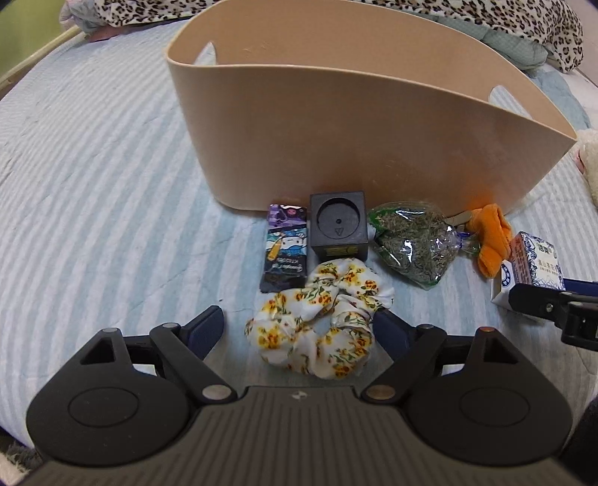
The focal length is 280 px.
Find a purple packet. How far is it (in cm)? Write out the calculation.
Position in the image: (285, 246)
Opposite edges: (282, 289), (293, 206)
Size in pixels = √((293 - 282)² + (289 - 206)²) = 84 px
Physical size ≈ 5.1 cm
Depth = focal length · physical size / size in pixels = 280 · 5.1 / 84 = 17.0 cm
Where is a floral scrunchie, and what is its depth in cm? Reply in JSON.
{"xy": [318, 321], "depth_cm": 14.3}
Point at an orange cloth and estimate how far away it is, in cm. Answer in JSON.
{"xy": [491, 239], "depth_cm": 16.0}
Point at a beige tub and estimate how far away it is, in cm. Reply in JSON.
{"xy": [336, 123], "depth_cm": 11.9}
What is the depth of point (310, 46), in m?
0.24
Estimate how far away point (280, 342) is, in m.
0.13
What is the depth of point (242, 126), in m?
0.12
